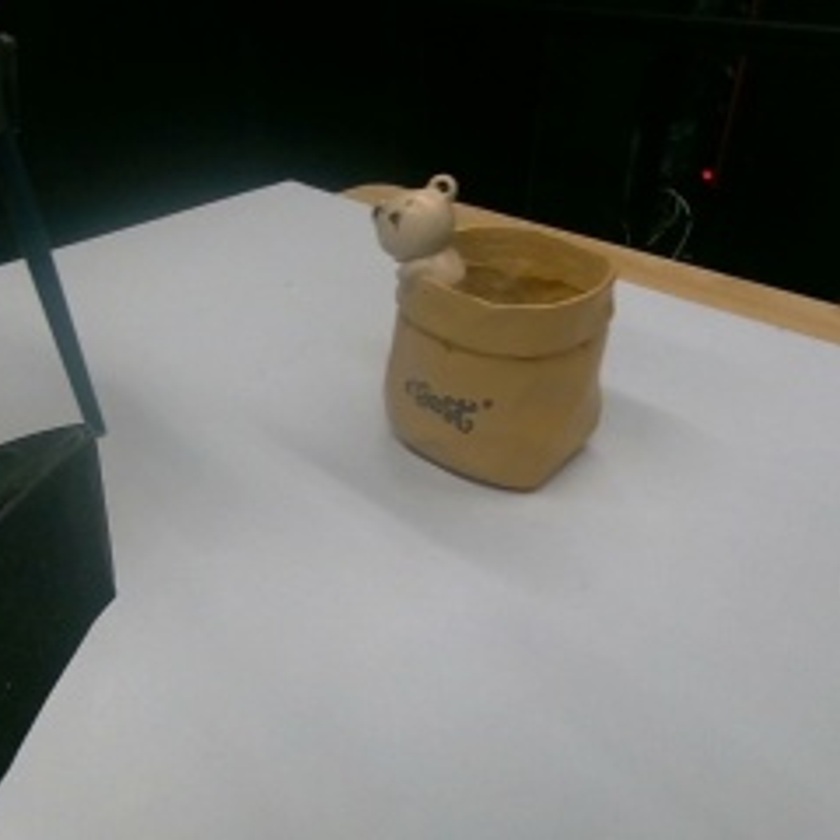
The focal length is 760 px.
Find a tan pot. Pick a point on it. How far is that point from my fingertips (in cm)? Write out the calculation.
Where the fingertips would meet: at (468, 464), depth ≈ 11.2 cm
Tan pot: at (498, 337), depth ≈ 25.0 cm
Forward = object depth - fingertip depth = 25.0 - 11.2 = 13.8 cm
Right of the fingertips ≈ 2.1 cm
Down from the fingertips ≈ -3.3 cm
Straight-line distance = √(forward² + right² + down²) = √(13.8² + 2.1² + (-3.3)²) = 14.3 cm
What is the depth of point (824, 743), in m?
0.198
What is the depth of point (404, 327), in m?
0.279
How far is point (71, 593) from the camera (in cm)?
8.0
